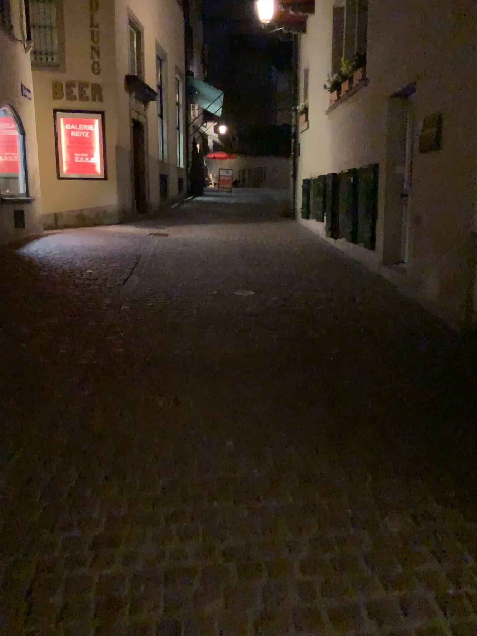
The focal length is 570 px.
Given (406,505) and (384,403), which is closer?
(406,505)

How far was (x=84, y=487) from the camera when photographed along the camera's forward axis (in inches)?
93.3

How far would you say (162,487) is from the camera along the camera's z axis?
7.71 ft

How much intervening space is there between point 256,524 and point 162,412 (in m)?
1.12

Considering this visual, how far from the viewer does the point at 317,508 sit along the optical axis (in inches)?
85.9

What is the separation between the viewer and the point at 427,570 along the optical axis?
1839mm

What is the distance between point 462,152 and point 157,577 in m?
3.82

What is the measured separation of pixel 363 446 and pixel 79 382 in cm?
178

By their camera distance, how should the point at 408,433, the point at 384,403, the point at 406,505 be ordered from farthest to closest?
the point at 384,403, the point at 408,433, the point at 406,505

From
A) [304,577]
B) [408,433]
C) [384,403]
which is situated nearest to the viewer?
[304,577]

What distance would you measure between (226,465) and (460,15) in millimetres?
3670

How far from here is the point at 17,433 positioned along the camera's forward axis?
9.28 ft

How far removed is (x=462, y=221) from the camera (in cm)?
445

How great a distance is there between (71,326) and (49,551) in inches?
111

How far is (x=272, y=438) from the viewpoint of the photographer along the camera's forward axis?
108 inches

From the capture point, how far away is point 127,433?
9.27ft

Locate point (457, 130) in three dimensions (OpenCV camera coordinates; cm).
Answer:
(168, -144, 435)

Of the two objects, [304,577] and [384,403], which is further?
[384,403]

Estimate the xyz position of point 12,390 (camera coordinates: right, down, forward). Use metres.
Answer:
(-1.33, 0.43, 3.33)

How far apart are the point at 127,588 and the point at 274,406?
1.47 meters

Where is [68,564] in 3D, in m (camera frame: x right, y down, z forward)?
(-0.57, 0.83, 1.92)

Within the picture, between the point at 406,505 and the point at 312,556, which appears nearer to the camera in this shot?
the point at 312,556

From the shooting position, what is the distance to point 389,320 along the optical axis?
15.1 feet
